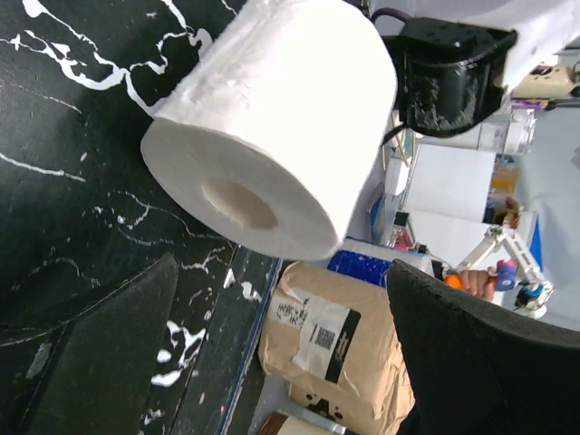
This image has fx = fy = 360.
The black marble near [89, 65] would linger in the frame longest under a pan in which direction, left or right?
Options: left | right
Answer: left
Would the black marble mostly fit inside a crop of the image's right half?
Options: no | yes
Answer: no
